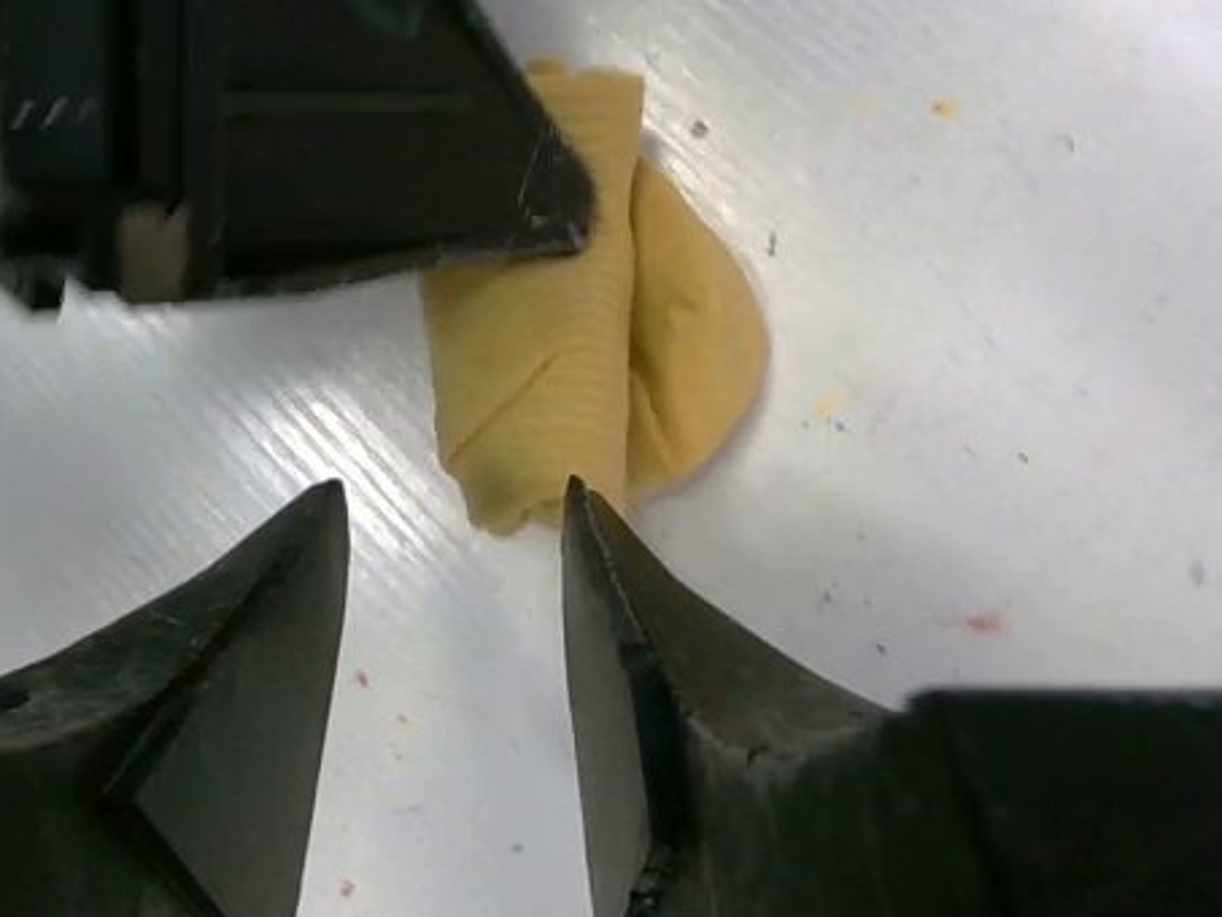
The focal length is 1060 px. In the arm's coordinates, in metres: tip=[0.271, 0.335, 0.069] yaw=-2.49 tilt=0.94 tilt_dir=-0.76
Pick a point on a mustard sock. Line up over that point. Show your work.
Mustard sock: pixel (608, 362)
Going straight down, the gripper lands at: (495, 501)
Gap right in the picture: about 0.019 m
Gap up in the picture: about 0.023 m
Picture right, in the arm's axes = (cos(yaw), sin(yaw)) = (cos(-2.49), sin(-2.49)) = (-0.795, -0.606)
Picture up, in the arm's axes = (-sin(yaw), cos(yaw)) = (0.606, -0.795)
Move = gap right * picture right + gap up * picture up = 0.019 * (-0.795, -0.606) + 0.023 * (0.606, -0.795) = (-0.001, -0.030) m
Goal = tip + move = (0.271, 0.335) + (-0.001, -0.030) = (0.270, 0.305) m
Length of the move = sqrt((-0.001)^2 + (-0.030)^2) = 0.030 m
Already lined up (within 0.02 m)? 0.030 >= 0.02, so no
